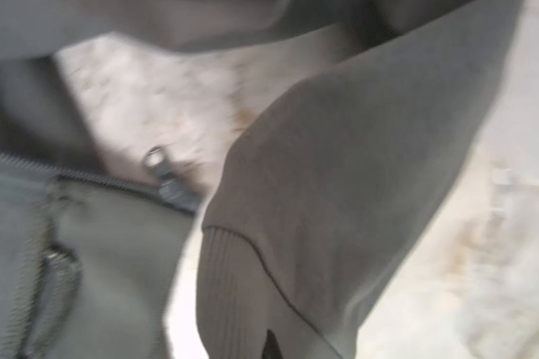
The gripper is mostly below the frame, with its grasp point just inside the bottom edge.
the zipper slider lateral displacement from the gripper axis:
left 0.03 m
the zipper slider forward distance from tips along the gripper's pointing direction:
0.08 m
